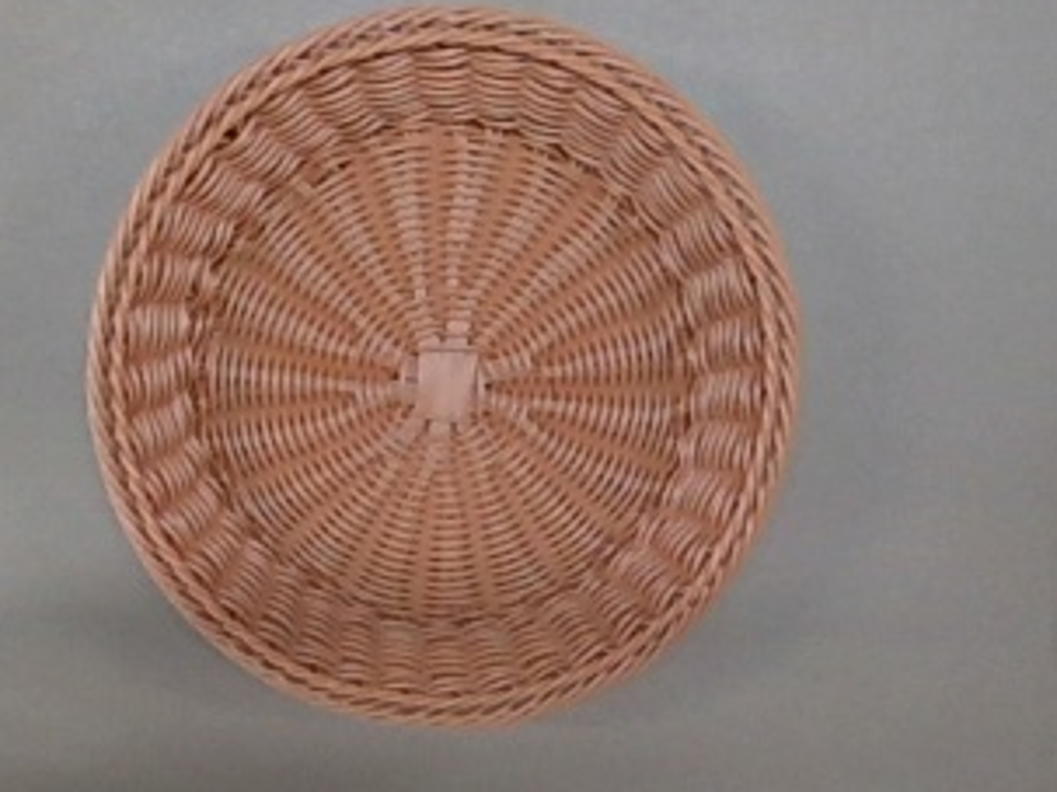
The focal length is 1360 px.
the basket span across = 28.9 cm
